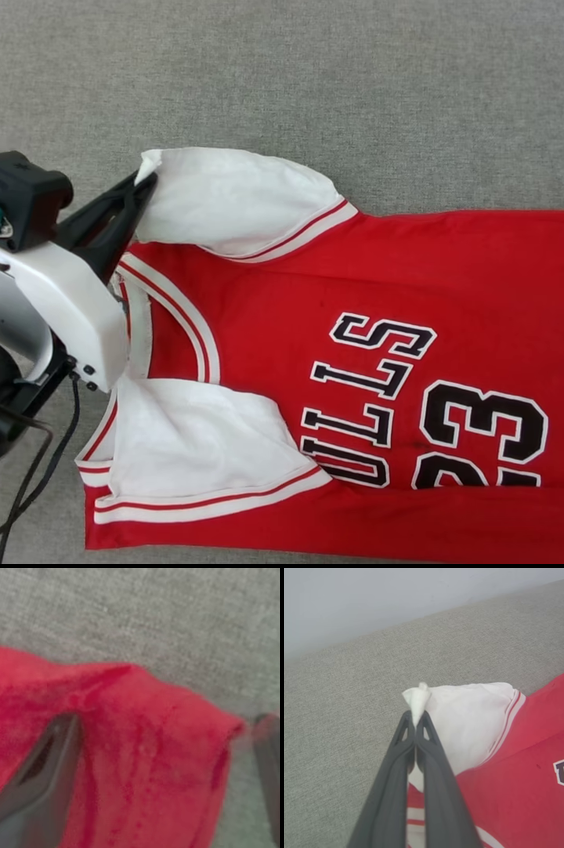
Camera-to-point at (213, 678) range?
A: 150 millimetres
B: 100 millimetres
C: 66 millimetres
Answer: B
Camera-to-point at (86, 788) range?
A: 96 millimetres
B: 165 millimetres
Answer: A
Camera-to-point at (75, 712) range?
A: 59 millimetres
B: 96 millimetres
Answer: B
